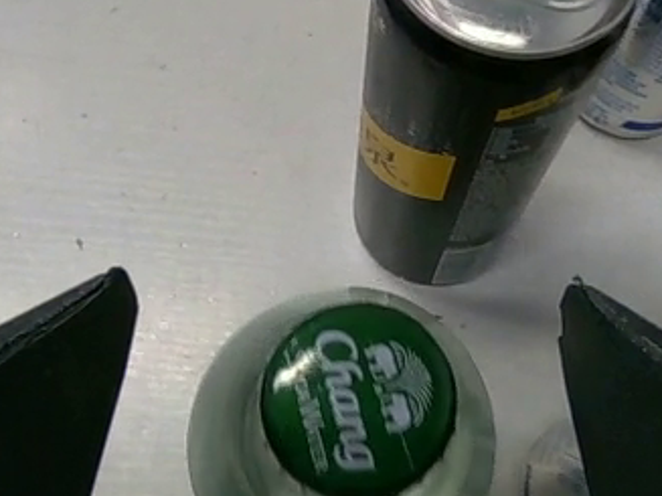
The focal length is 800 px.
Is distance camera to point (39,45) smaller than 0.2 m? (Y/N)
N.
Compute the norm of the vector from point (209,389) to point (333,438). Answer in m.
0.058
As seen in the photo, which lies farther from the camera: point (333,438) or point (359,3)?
point (359,3)
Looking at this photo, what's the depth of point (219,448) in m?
0.149
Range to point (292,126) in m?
0.306
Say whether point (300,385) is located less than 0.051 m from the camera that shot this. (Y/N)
N.
